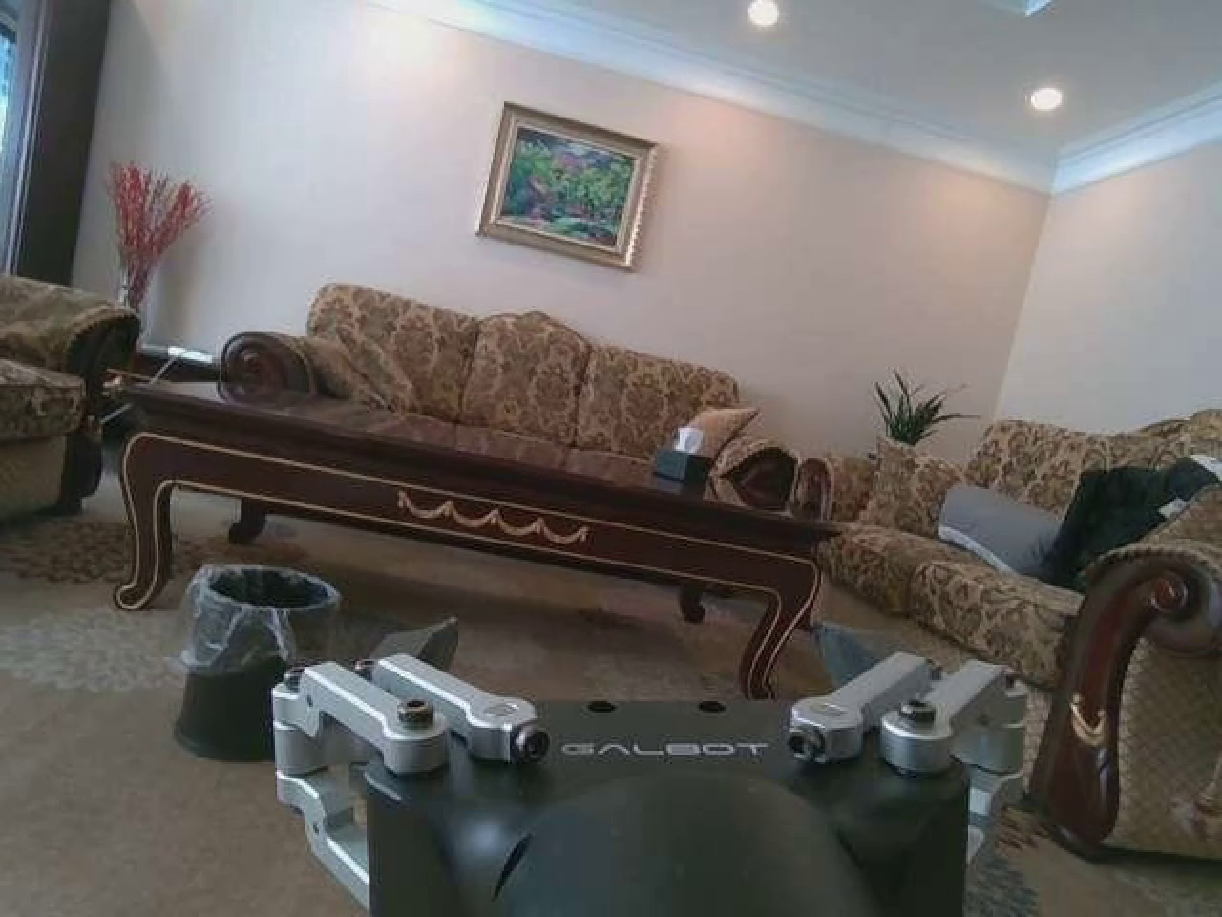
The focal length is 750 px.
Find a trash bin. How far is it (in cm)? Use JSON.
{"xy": [260, 621], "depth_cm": 116.0}
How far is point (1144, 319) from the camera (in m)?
3.260
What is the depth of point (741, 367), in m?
3.882
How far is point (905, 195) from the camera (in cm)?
390.6
